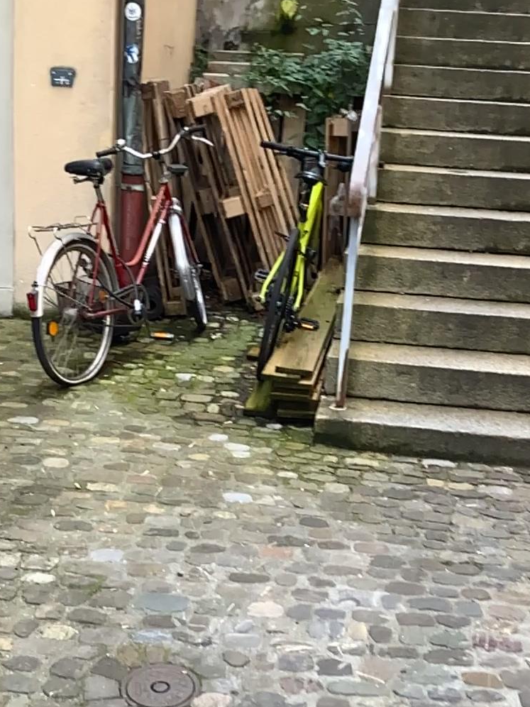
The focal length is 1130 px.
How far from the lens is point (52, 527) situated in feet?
11.6

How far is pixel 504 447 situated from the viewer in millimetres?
4365

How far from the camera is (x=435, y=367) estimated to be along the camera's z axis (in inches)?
183

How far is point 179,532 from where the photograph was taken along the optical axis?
11.6ft

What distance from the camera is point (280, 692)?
2697mm

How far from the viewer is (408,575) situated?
333 centimetres

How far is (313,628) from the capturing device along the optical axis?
2.99m

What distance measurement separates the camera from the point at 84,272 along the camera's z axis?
4906mm

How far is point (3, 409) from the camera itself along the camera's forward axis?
4.55 meters
